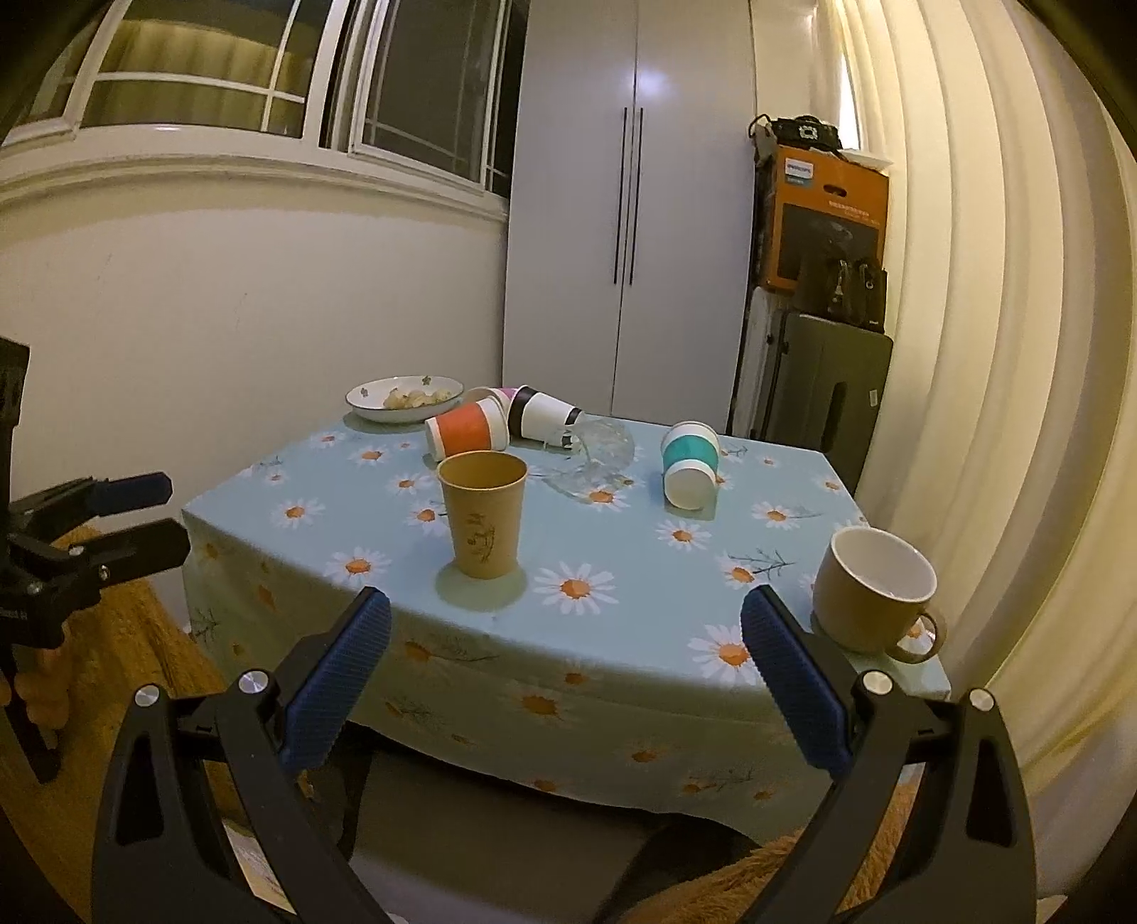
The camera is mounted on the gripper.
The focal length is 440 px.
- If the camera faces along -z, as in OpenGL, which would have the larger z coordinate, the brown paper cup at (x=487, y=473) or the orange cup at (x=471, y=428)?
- The brown paper cup.
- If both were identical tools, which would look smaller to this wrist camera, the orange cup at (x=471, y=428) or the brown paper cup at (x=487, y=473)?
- The orange cup.
